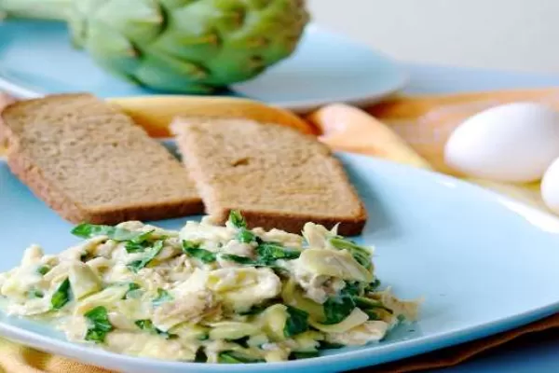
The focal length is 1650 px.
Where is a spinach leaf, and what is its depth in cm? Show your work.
Location: (104, 232)
Edges: (72, 229), (144, 233)
Apparent span = √((144 − 72)² + (233 − 229)²) = 72 px
Physical span ≈ 3.1 cm
Depth = focal length × physical span ÷ apparent span = 1650 × 3.1 ÷ 72 = 71.0 cm
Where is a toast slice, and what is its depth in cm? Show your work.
Location: (266, 175)
Edges: (171, 129), (365, 214)
Apparent span = √((365 − 171)² + (214 − 129)²) = 212 px
Physical span ≈ 11.2 cm
Depth = focal length × physical span ÷ apparent span = 1650 × 11.2 ÷ 212 = 87.2 cm
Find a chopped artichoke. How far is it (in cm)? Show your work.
Location: (334, 265)
Edges: (300, 256), (372, 274)
Apparent span = √((372 − 300)² + (274 − 256)²) = 74 px
Physical span ≈ 2.9 cm
Depth = focal length × physical span ÷ apparent span = 1650 × 2.9 ÷ 74 = 64.7 cm
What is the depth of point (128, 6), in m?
1.034
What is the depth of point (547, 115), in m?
0.926
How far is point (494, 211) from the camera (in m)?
0.816
